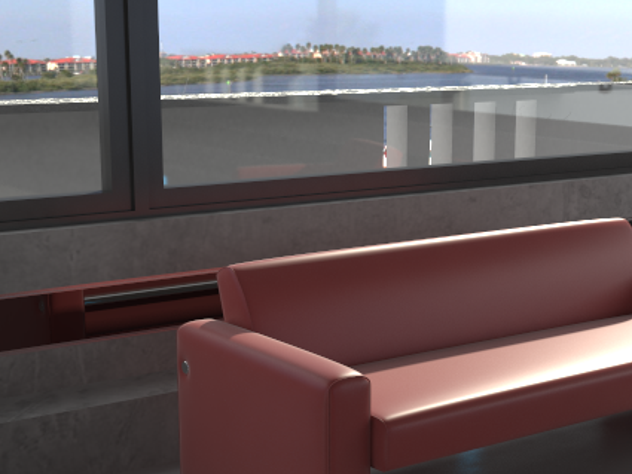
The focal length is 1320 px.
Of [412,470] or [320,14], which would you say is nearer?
[412,470]

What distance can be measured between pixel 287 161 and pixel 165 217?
29.0 inches

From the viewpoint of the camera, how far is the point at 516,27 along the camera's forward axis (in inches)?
272

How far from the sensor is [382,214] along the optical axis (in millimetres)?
6370

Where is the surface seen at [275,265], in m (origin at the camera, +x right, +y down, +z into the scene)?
(-0.15, 0.11, 5.17)

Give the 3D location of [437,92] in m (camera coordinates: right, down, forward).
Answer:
(0.61, -0.72, 6.66)

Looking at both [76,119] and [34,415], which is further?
[76,119]

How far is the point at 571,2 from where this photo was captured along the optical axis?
280 inches

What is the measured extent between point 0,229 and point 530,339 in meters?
2.20

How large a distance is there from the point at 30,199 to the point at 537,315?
2.22 meters

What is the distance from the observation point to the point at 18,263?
5354mm

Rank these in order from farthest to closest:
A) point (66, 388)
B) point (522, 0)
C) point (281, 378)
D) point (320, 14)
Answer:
point (522, 0) → point (320, 14) → point (66, 388) → point (281, 378)

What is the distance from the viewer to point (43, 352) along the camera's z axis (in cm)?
546

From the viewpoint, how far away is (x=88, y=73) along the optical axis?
558 cm

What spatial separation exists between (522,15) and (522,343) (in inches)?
87.0

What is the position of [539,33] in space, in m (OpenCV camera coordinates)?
(1.18, -1.07, 7.00)

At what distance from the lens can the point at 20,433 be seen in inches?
201

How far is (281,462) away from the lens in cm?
453

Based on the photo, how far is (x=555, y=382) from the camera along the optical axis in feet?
15.8

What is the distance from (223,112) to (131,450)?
62.2 inches

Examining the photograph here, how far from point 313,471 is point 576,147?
348cm

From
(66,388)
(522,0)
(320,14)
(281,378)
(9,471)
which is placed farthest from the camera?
(522,0)

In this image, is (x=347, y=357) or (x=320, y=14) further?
(x=320, y=14)
